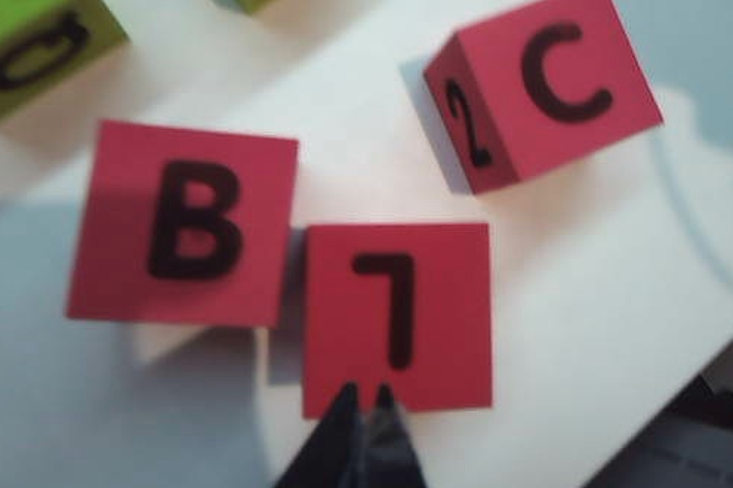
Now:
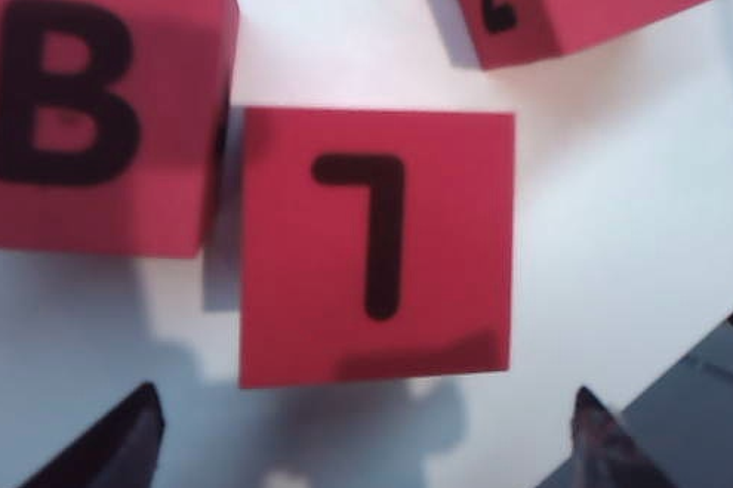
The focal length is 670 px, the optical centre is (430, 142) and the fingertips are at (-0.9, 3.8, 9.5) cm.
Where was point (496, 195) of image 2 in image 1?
[478, 280]
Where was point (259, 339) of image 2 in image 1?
[316, 383]
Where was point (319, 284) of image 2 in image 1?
[356, 344]
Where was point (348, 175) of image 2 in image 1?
[376, 268]
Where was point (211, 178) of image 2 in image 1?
[283, 275]
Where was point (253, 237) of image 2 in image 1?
[313, 311]
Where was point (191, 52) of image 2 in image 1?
[276, 191]
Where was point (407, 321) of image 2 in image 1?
[419, 370]
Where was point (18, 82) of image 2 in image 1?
[168, 214]
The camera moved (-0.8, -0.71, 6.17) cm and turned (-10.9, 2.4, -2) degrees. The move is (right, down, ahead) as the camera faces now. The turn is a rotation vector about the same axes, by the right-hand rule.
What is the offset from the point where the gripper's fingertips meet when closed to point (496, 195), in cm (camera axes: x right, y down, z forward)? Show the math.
Same point in image 1: (478, 280)
Lens distortion: small
With the camera's turn undone = (478, 280) rotated by (10.9, -2.4, 2) degrees = (447, 152)
Parallax in x = 447 - 496 = -49 px
Pixels from centre = 447 - 430 = 17 px
Depth = (focal length * move right - pixels from centre * move ahead) / parallax = (670 * (-0.8) - 17 * 6.17) / (-49) = (-536 - 104.89) / (-49) = -640.89 / (-49) = 13.1 cm
Right of the camera = (x - centre x) * depth / focal length = (496 - 430) * 13.1 / 670 = 1.3 cm
Down from the camera = (y - centre y) * depth / focal length = (195 - 142) * 13.1 / 670 = 1.0 cm
From the fingertips = (right, down, depth) - fingertips = (1.3, 1.0, 13.1) - (-0.9, 3.8, 9.5) = (2.2, -2.8, 3.6) cm
Between the fingers? no
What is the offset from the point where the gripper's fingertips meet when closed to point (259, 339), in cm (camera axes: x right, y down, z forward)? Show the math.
Same point in image 1: (316, 383)
Lens distortion: small
With the camera's turn undone = (316, 383) rotated by (10.9, -2.4, 2) degrees = (287, 244)
Parallax in y = 244 - 339 = -95 px
Pixels from centre = 244 - 142 = 102 px
Depth = (focal length * move down - pixels from centre * move ahead) / parallax = (670 * (-0.71) - 102 * 6.17) / (-95) = (-475.7 - 629.34) / (-95) = -1105.04 / (-95) = 11.6 cm
Right of the camera = (x - centre x) * depth / focal length = (259 - 430) * 11.6 / 670 = -3.0 cm
Down from the camera = (y - centre y) * depth / focal length = (339 - 142) * 11.6 / 670 = 3.4 cm
From the fingertips = (right, down, depth) - fingertips = (-3.0, 3.4, 11.6) - (-0.9, 3.8, 9.5) = (-2.1, -0.4, 2.1) cm
Between the fingers? no
